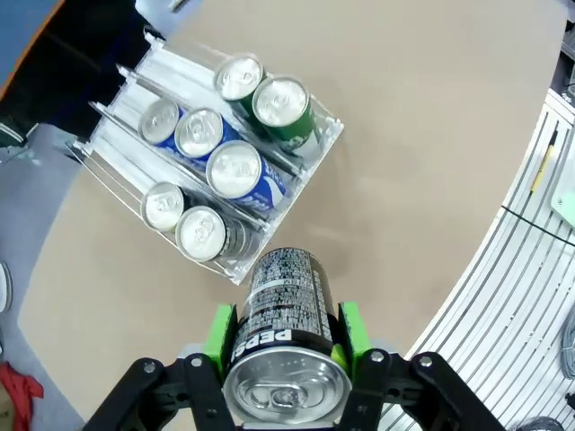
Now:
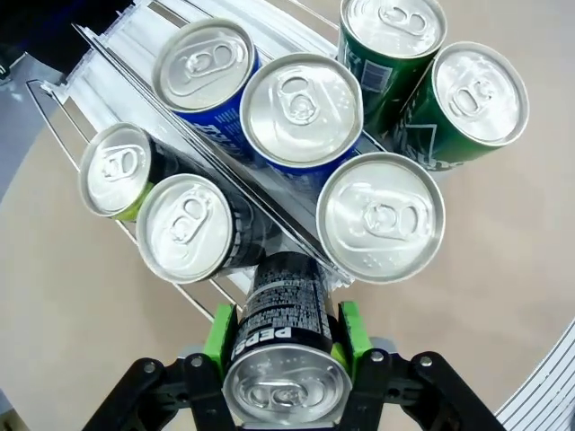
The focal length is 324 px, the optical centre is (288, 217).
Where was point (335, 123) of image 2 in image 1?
[212, 134]
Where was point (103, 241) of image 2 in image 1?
[127, 239]
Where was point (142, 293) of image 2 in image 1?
[154, 267]
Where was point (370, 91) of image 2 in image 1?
[243, 114]
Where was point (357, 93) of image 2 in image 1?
[220, 119]
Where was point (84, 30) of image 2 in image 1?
[96, 104]
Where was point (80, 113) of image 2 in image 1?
[103, 160]
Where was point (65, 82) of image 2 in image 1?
[88, 140]
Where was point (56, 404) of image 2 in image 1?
[97, 374]
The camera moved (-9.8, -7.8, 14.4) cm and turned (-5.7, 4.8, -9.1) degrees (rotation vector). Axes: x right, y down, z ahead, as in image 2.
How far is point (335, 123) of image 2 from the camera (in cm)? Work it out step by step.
Same point in image 1: (212, 134)
Lens distortion: small
With the camera's turn undone = (212, 134) rotated by (5.7, -4.8, 9.1) degrees = (197, 82)
Parallax in x = 197 − 335 = -138 px
Pixels from centre = 197 − 288 = -91 px
Depth = (focal length × move right − pixels from centre × move ahead) / parallax = (324 × (-9.8) − (-91) × 14.4) / (-138) = (-3175.2 − (-1310.4)) / (-138) = -1864.8 / (-138) = 13.5 cm
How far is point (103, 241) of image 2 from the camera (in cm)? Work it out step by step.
Same point in image 1: (127, 239)
Lens distortion: too large to triangulate
Depth by eye ≈ 29.1 cm
